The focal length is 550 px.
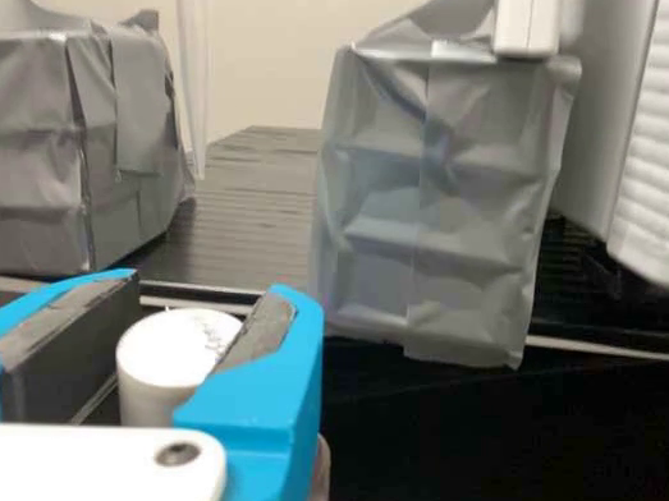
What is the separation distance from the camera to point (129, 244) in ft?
1.014

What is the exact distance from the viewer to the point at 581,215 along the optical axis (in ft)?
0.780

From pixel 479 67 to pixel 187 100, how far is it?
0.356ft

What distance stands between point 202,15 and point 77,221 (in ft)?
0.392

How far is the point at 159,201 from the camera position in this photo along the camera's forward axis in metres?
0.335

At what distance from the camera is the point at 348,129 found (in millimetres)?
207

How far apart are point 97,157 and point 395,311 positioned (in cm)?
16.1

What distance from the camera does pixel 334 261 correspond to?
0.229 metres

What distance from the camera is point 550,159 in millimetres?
196

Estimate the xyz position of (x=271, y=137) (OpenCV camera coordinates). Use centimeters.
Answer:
(-7.8, -14.1, 69.8)

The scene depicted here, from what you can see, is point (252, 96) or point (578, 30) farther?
point (252, 96)

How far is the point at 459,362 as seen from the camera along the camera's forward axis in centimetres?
24.0

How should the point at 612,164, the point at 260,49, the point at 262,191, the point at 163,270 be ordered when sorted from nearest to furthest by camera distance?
1. the point at 612,164
2. the point at 163,270
3. the point at 262,191
4. the point at 260,49

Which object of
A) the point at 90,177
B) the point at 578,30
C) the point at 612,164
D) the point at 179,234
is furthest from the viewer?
the point at 179,234

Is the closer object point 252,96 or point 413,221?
point 413,221

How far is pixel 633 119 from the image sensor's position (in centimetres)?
19.9

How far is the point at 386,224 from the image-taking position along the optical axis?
0.218 m

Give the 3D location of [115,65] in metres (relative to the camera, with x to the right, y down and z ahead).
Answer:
(-0.108, -0.092, 0.285)

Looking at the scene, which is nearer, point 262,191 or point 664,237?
point 664,237

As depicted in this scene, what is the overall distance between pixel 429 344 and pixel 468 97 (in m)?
0.103

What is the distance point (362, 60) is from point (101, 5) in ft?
2.783

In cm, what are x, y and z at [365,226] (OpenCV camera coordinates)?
(1.2, -0.9, 22.0)

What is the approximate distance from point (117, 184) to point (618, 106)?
23.4cm
